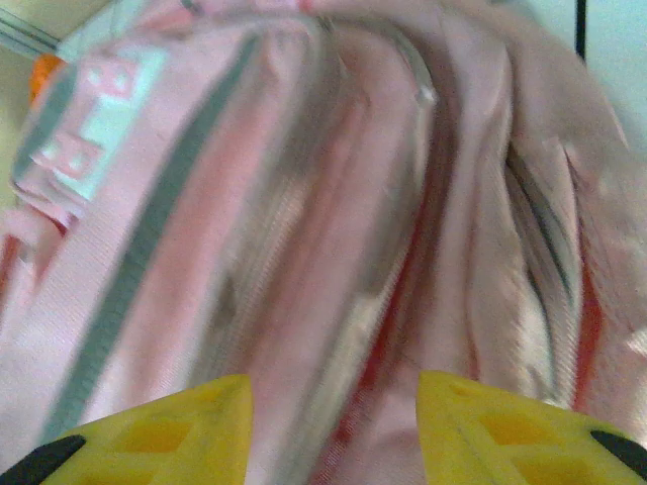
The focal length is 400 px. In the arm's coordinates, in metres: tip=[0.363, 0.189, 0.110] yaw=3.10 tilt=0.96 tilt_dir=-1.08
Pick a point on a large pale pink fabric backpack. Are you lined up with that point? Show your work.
Large pale pink fabric backpack: pixel (327, 199)
Going straight down, the gripper lands at: (363, 391)
Error right in the picture ≈ -0.022 m
Error up in the picture ≈ 0.067 m
Picture right, in the arm's axes = (cos(yaw), sin(yaw)) = (cos(3.10), sin(3.10)) = (-0.999, 0.042)
Picture up, in the arm's axes = (-sin(yaw), cos(yaw)) = (-0.042, -0.999)
Move = error right * picture right + error up * picture up = -0.022 * (-0.999, 0.042) + 0.067 * (-0.042, -0.999) = (0.019, -0.068) m
Goal = tip + move = (0.363, 0.189) + (0.019, -0.068) = (0.382, 0.121) m
Length of the move = sqrt(0.019^2 + (-0.068)^2) = 0.071 m
Lined up (within 0.02 m)? 0.071 >= 0.02, so no
